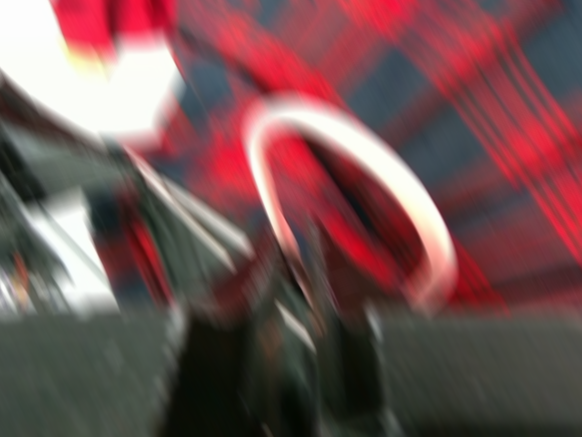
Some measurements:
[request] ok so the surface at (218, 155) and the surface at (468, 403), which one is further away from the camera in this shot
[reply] the surface at (218, 155)
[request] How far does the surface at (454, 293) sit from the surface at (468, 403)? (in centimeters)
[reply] 21.8 cm
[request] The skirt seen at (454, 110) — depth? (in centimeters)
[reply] 19.8 cm
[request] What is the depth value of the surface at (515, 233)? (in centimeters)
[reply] 19.7 cm
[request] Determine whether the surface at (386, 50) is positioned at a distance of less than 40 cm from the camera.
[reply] yes
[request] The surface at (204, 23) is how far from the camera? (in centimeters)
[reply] 26.5 cm
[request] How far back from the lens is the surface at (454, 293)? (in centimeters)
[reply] 23.1 cm
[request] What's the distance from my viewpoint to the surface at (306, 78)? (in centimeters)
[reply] 25.2 cm
